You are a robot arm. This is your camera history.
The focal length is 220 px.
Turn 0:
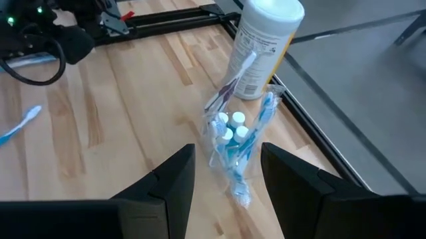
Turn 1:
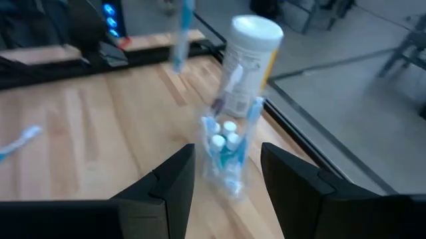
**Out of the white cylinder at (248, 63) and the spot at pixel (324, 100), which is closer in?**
The white cylinder at (248, 63)

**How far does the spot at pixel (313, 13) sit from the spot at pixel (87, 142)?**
344.0 cm

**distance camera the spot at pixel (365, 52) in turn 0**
220.3 cm

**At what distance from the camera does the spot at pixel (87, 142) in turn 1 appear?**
44.2 cm

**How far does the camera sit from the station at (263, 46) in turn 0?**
39.2 cm

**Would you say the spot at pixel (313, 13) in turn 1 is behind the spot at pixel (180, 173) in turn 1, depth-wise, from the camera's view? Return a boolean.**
True

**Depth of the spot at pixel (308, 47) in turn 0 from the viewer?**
211.6 cm

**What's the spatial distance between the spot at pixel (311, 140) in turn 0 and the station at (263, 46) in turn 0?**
24.2 cm

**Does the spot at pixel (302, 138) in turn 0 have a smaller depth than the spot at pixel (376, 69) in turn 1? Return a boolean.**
True

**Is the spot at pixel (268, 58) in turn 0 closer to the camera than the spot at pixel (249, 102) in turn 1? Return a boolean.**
True

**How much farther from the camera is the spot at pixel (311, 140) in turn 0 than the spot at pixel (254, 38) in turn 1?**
7.8 cm

